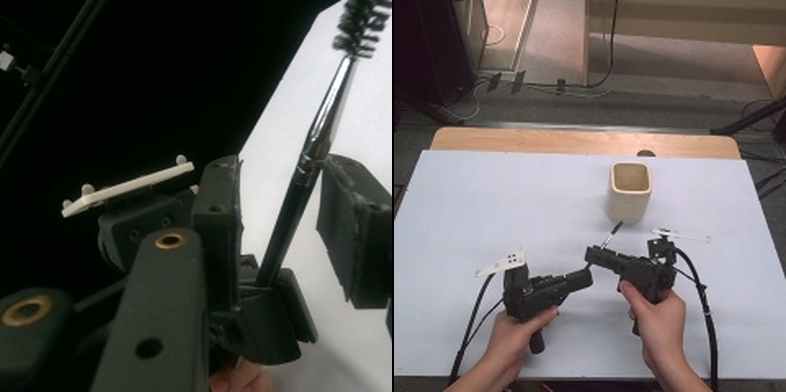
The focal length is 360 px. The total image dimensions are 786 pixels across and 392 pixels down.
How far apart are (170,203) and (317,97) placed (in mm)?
270

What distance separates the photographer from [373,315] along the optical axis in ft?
0.65

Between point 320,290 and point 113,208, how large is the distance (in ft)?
0.51

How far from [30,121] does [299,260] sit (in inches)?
33.52

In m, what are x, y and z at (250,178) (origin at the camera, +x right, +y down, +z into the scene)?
(0.070, -0.022, 0.443)

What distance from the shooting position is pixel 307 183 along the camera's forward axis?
0.09 metres

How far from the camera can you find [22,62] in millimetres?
990

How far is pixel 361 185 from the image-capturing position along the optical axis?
0.08 metres

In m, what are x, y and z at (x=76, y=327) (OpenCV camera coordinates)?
(-0.022, 0.024, 0.069)

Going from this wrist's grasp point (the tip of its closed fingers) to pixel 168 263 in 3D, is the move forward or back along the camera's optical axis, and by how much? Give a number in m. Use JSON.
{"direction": "back", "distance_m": 0.038}

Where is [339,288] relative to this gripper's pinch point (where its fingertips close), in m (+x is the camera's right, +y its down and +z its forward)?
(0.072, 0.056, 0.125)

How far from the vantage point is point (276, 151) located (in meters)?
0.42

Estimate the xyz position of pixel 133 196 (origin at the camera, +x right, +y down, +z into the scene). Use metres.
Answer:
(-0.035, 0.000, 0.211)

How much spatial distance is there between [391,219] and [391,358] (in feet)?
0.49

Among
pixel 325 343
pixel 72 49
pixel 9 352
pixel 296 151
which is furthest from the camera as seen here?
pixel 72 49

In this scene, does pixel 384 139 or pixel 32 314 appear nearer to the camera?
pixel 32 314

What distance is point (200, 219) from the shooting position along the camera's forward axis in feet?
0.27

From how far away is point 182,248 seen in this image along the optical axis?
7.6cm

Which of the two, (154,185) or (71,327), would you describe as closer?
(71,327)

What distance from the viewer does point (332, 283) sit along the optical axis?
242mm

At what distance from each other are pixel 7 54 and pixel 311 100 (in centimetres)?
86.9

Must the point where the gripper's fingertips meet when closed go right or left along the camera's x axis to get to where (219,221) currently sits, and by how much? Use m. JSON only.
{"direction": "left", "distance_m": 0.022}

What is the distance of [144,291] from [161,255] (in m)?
0.01

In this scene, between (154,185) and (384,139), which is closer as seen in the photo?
(154,185)

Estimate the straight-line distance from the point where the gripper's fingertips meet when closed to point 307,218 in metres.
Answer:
0.21

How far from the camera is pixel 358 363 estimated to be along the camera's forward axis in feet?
0.63

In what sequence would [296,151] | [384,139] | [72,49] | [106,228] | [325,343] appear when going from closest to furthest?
[106,228], [325,343], [384,139], [296,151], [72,49]
